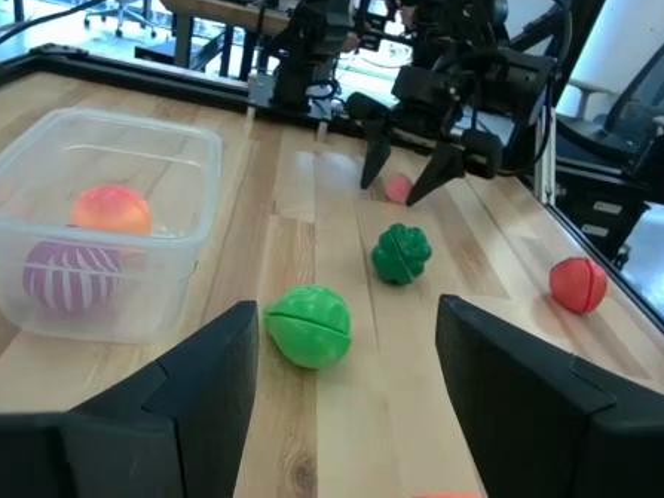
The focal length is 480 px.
Question: Which side of the round red toy fruit at [578, 275], left or right from the camera's view, is nearer to the dark green toy pepper at [403, 250] for a hand to reach in? Return JSON.
Answer: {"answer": "left"}

Question: If the image were flipped only top to bottom, which side of the dark green toy pepper at [403, 250] would the round red toy fruit at [578, 275] be on, left or right? Return JSON.
Answer: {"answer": "right"}

